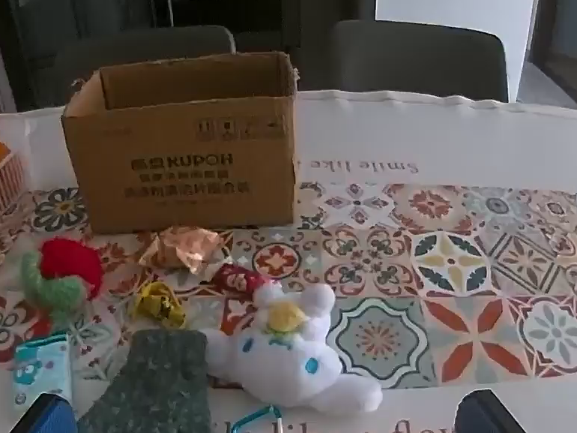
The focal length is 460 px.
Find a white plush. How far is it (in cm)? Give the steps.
Location: (284, 370)
Edges: (290, 406), (297, 293)
Size in the image = √((297 − 290)² + (406 − 293)²) = 113 px
True size ≈ 8.5 cm
Depth = focal length × true size ÷ size in the image = 460 × 8.5 ÷ 113 = 34.6 cm
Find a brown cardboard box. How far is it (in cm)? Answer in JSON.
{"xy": [192, 139], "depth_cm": 43.2}
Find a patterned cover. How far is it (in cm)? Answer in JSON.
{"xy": [463, 285], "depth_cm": 43.4}
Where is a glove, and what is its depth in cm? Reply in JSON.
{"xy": [150, 410], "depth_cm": 32.2}
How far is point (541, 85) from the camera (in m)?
2.743
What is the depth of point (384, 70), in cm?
80.0
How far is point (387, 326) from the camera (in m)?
0.404
